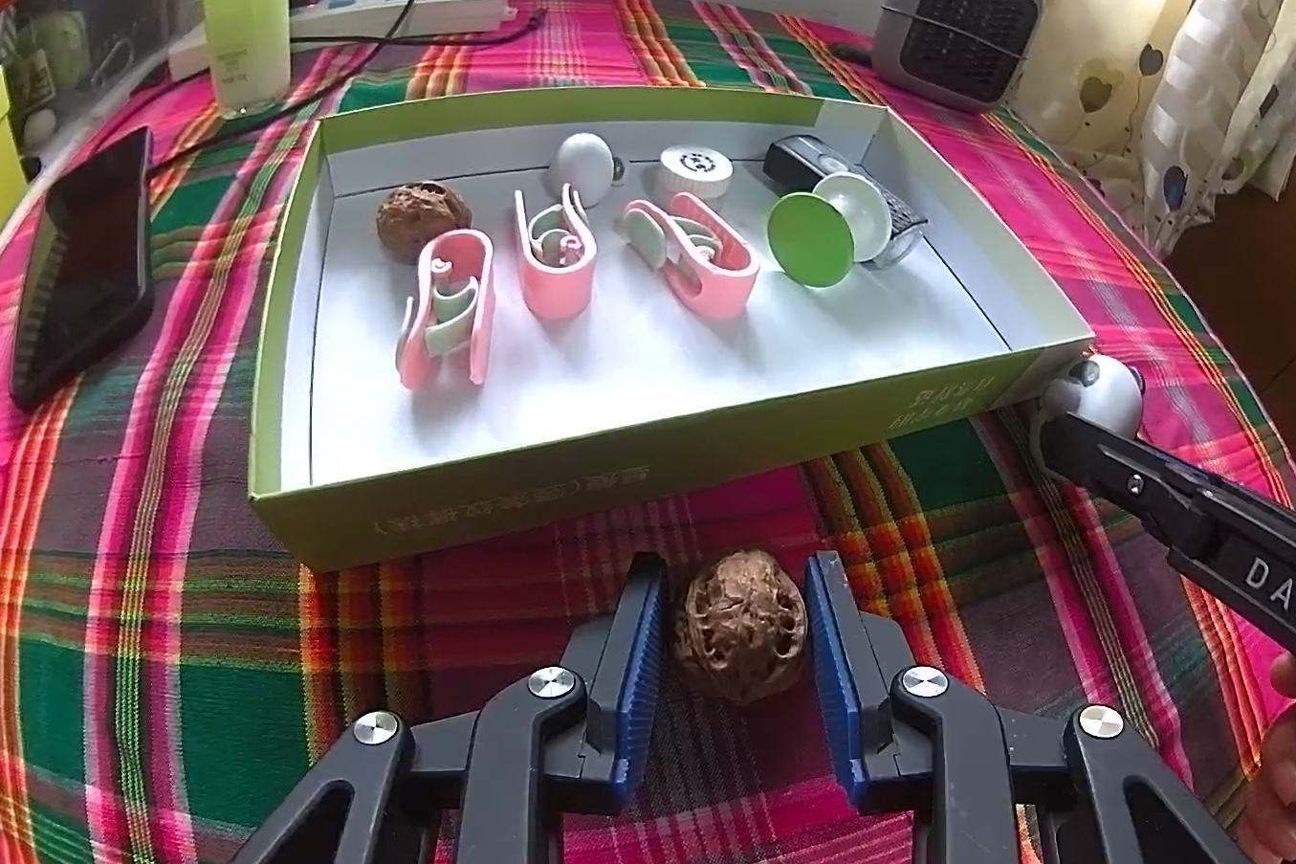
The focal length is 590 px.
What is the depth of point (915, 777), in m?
0.065
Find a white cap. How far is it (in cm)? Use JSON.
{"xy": [693, 169], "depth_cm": 19.2}
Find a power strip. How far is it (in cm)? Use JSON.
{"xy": [457, 11], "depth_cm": 27.0}
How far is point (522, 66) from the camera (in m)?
0.261
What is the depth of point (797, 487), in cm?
15.2
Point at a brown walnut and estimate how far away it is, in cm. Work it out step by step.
Position in the image: (741, 624)
Endpoints: (680, 668), (801, 595)
Size in pixels = √((801 − 680)² + (668 − 595)²) = 141 px
Actual size ≈ 2.7 cm
Distance = focal length × actual size / size in pixels = 590 × 2.7 / 141 = 11.3 cm
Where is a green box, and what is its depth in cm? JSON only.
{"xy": [582, 478], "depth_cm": 11.6}
